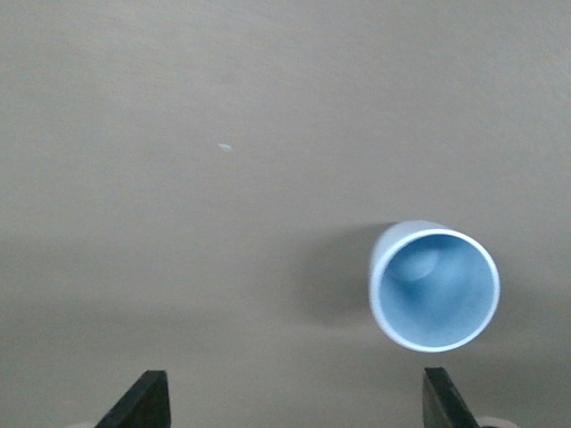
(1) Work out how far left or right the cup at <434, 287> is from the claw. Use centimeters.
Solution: 9.7 centimeters right
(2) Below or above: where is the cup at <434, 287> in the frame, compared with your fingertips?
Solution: above
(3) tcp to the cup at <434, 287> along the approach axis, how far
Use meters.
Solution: 0.183 meters
